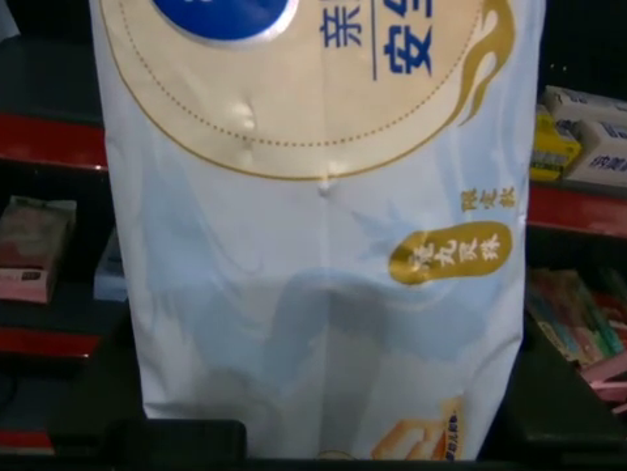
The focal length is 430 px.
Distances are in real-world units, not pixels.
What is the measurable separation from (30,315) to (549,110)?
78.9 centimetres

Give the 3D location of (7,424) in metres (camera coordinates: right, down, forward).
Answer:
(-0.670, 0.414, 0.863)

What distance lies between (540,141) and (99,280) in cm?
65.0

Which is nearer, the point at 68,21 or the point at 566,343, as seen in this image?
the point at 68,21

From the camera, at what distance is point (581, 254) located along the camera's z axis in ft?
3.270

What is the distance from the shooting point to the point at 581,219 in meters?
0.477

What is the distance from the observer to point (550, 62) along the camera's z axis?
26.93 inches

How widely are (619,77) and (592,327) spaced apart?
1.533 feet

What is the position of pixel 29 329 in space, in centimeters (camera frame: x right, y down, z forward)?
(-45.8, 15.1, 64.1)

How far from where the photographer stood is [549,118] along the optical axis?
0.472 metres

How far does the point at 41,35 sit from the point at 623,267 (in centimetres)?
120.7

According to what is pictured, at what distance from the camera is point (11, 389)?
887 mm

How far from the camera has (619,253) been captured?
3.319 ft

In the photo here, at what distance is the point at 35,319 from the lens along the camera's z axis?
2.131 feet

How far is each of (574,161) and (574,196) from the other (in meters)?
0.036

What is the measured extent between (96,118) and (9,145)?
8.4cm

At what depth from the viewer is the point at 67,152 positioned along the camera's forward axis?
36.9 cm

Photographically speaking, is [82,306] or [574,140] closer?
[574,140]

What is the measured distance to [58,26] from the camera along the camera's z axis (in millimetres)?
455

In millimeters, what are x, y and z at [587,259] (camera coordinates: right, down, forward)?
(607, 54, 1008)

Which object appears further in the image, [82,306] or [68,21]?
[82,306]
